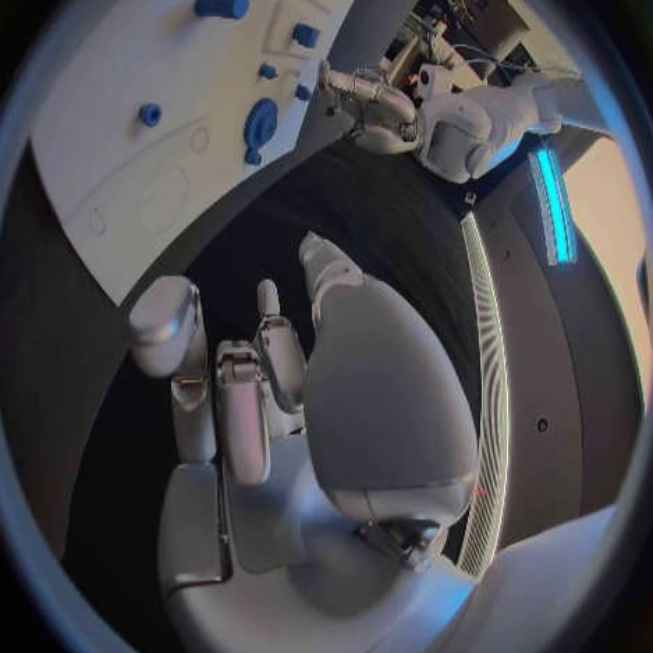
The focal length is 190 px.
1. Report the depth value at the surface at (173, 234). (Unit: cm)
16.7 cm
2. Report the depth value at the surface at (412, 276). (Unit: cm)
107.6 cm
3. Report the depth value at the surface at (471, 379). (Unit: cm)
108.7 cm
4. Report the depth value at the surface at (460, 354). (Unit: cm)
109.1 cm
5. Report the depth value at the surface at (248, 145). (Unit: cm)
19.3 cm
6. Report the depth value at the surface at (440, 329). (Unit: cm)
105.1 cm
